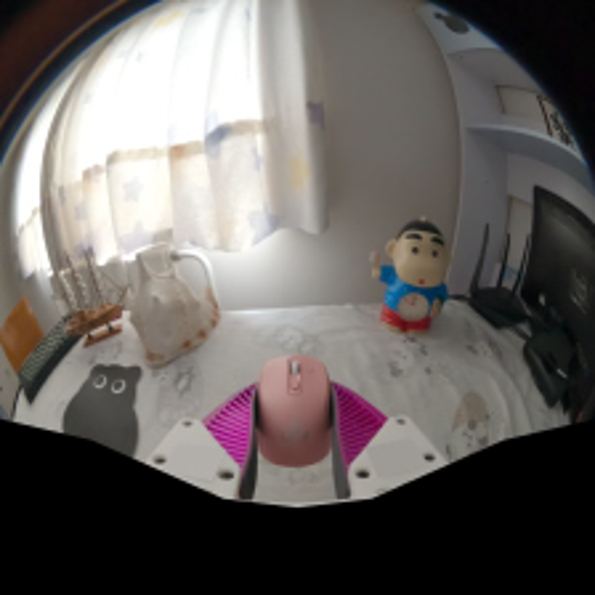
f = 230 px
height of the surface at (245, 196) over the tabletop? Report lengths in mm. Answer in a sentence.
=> It's 245 millimetres up.
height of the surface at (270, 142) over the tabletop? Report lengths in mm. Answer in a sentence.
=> Its height is 386 millimetres.
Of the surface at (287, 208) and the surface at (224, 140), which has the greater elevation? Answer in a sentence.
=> It's the surface at (224, 140).
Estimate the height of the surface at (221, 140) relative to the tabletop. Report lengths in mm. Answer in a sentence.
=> Its height is 392 millimetres.
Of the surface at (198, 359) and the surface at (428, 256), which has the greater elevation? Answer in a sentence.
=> The surface at (428, 256) is higher.
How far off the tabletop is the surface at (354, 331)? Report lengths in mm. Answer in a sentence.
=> It's 0 millimetres up.
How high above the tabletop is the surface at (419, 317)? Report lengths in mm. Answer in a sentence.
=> It's 45 millimetres up.
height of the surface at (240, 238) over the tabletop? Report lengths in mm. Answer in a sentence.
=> It's 144 millimetres up.
